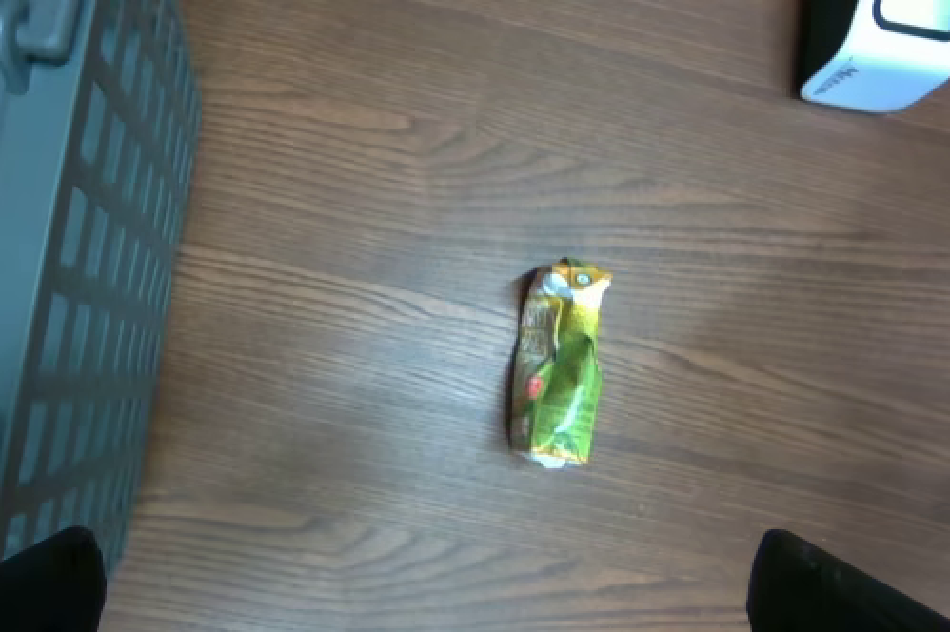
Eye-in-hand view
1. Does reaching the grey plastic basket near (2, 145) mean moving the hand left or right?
Left
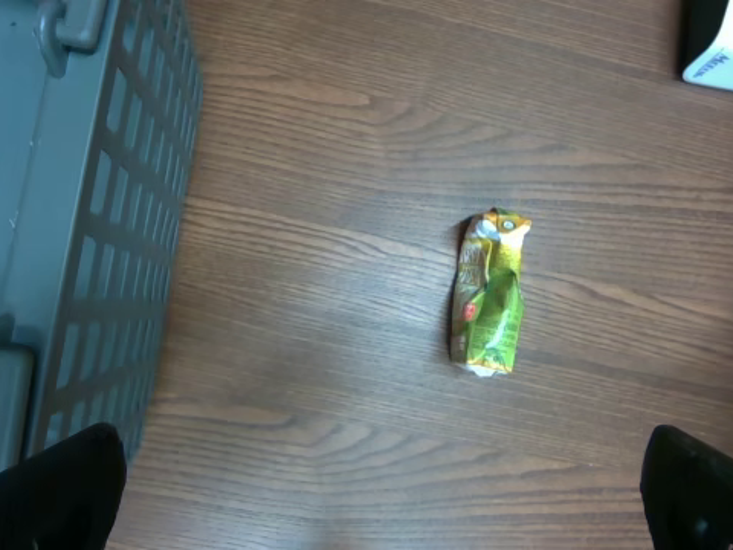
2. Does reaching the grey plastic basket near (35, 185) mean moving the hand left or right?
Left
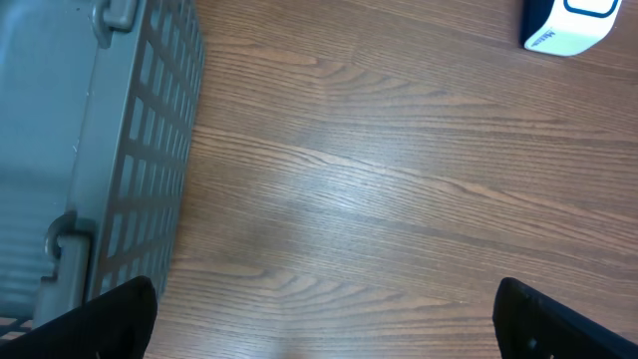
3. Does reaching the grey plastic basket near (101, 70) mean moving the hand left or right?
Left
